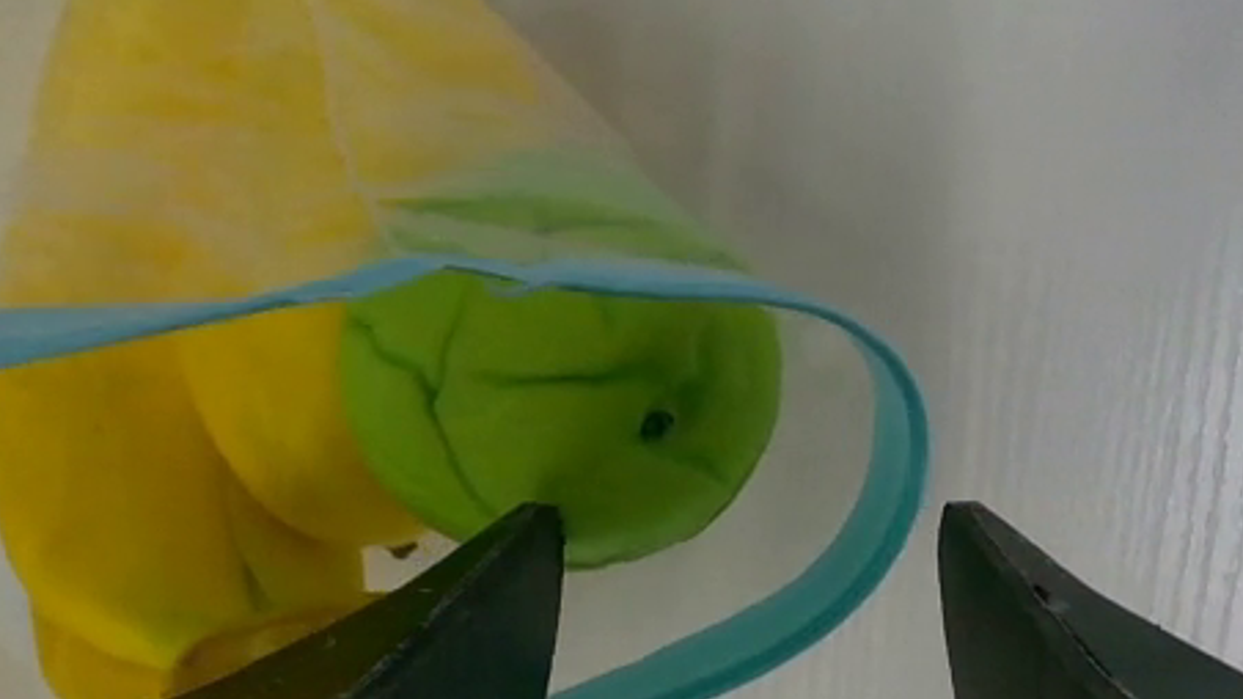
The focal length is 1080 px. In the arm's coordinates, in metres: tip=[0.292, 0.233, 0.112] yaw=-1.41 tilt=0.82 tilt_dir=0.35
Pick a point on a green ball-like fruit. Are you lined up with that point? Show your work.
Green ball-like fruit: pixel (556, 411)
Going straight down, the gripper lands at: (840, 441)
Offset right in the picture ≈ -0.027 m
Offset up in the picture ≈ 0.015 m
Picture right, in the arm's axes = (cos(yaw), sin(yaw)) = (cos(-1.41), sin(-1.41)) = (0.160, -0.987)
Picture up, in the arm's axes = (-sin(yaw), cos(yaw)) = (0.987, 0.160)
Move = offset right * picture right + offset up * picture up = -0.027 * (0.160, -0.987) + 0.015 * (0.987, 0.160) = (0.010, 0.029) m
Target = tip + move = (0.292, 0.233) + (0.010, 0.029) = (0.302, 0.262) m
Distance to move = sqrt(0.010^2 + 0.029^2) = 0.031 m
Lined up (within 0.02 m)? 0.031 >= 0.02, so no
